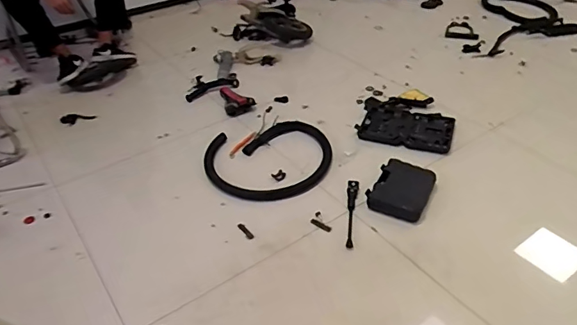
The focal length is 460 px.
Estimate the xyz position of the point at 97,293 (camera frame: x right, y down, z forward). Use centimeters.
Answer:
(-53.9, 36.7, 129.5)

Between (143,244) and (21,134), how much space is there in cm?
82.7

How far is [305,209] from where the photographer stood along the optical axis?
1.581 meters

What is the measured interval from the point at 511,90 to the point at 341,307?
1.549 meters

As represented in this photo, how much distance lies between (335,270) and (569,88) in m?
1.631

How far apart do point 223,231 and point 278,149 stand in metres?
0.479

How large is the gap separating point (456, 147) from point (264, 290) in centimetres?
100.4

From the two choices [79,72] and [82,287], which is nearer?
[82,287]

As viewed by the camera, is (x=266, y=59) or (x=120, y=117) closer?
(x=120, y=117)

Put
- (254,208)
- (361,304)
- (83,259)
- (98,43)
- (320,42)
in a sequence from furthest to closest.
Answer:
(320,42) > (98,43) > (254,208) > (83,259) > (361,304)

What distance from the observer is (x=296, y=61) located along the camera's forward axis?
2495mm

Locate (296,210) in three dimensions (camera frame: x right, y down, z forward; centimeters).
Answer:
(2.9, 16.5, 157.8)

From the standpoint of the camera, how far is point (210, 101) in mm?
2147

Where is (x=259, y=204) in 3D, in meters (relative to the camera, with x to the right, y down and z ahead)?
(-0.103, 0.145, 1.608)

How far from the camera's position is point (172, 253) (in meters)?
1.429

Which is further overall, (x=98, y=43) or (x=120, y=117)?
(x=98, y=43)

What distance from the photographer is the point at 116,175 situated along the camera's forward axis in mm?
1683

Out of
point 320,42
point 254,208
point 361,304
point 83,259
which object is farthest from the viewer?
point 320,42

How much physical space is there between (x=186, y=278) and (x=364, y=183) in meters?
0.697

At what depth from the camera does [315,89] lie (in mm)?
2229

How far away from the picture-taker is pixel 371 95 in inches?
86.42

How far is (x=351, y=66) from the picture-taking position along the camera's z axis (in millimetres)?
2429

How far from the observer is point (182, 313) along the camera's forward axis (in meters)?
1.258
